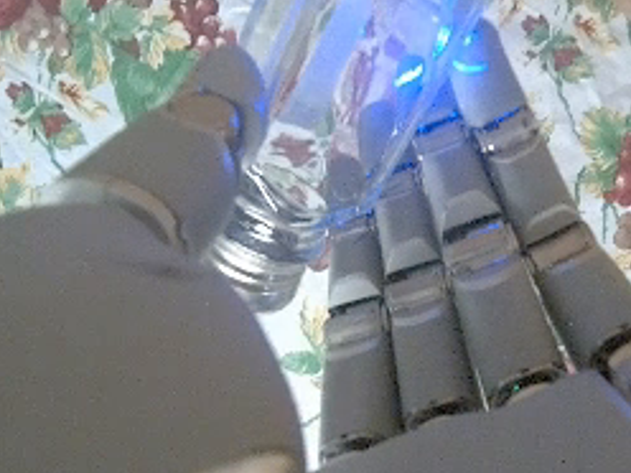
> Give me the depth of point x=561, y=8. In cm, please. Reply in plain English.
The depth of point x=561, y=8 is 44.6 cm.
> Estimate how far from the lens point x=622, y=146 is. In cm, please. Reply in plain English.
From the viewpoint of this photo, point x=622, y=146 is 45.0 cm away.
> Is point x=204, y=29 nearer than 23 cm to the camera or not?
no
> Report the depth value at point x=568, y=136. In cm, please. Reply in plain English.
Point x=568, y=136 sits 45.4 cm from the camera.
